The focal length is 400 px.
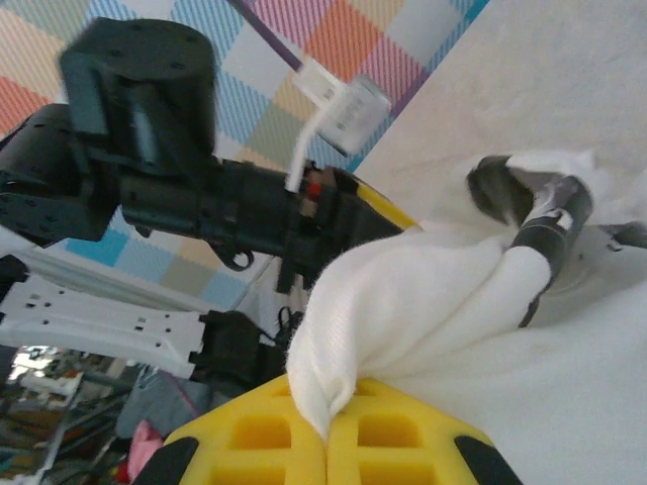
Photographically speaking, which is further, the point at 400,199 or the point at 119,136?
the point at 400,199

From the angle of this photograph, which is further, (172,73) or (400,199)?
(400,199)

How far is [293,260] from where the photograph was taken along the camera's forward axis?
0.750ft

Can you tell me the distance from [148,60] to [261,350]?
0.371 metres

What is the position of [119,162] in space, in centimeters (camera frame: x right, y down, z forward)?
(-11.0, -4.5, 21.8)

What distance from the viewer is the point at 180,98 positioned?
0.612 feet

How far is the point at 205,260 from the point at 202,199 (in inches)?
21.63

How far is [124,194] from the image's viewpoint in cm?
23.2

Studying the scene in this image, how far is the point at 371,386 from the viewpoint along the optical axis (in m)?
0.082

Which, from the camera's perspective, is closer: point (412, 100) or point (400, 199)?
point (400, 199)

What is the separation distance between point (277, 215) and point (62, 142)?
0.133 meters

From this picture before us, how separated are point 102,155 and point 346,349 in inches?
7.65

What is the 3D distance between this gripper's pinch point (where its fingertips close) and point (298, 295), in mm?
523

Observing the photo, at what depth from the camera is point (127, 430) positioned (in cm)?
77.6

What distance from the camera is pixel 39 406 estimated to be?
2.721m

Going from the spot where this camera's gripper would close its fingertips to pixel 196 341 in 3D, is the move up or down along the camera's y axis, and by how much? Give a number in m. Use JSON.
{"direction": "down", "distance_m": 0.072}

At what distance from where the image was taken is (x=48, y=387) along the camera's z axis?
9.174 feet

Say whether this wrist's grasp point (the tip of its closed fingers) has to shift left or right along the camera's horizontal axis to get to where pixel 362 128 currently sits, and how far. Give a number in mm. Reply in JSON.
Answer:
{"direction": "right", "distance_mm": 24}

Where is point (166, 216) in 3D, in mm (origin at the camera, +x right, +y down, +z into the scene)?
(-92, -16, 238)

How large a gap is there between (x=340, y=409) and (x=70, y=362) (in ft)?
11.722

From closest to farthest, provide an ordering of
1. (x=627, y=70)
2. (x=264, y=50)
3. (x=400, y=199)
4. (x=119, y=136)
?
(x=119, y=136)
(x=627, y=70)
(x=400, y=199)
(x=264, y=50)

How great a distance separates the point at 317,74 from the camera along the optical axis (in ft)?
0.736

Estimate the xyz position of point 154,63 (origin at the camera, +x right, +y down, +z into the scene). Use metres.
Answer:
(-0.076, -0.084, 0.183)

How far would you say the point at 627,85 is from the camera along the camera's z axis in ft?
1.016

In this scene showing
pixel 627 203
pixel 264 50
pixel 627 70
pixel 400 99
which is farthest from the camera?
pixel 400 99

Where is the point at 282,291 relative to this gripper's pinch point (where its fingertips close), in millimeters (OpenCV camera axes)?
(-23, -7, 143)

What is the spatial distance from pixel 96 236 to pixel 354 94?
177mm
